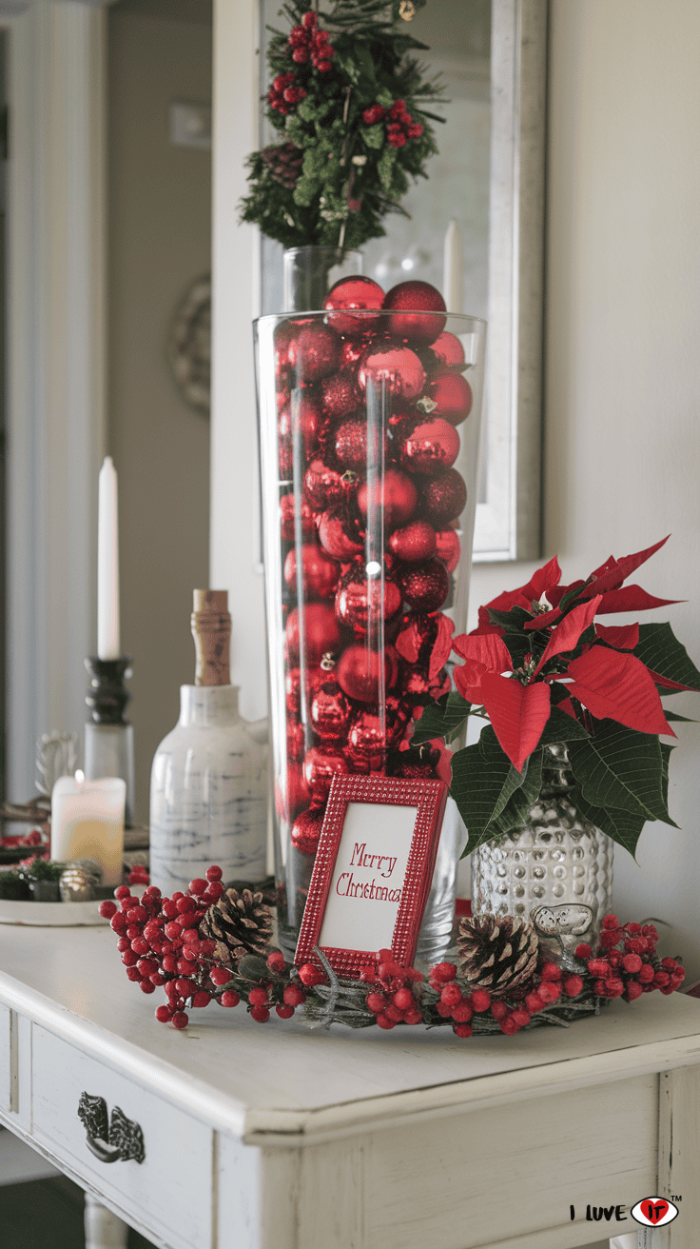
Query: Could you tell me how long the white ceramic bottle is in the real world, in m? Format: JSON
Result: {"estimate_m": 0.29}
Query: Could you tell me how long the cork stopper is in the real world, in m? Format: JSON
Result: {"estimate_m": 0.10}
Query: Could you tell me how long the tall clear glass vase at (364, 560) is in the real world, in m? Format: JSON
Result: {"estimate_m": 0.58}
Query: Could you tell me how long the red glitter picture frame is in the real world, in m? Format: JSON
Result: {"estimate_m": 0.17}
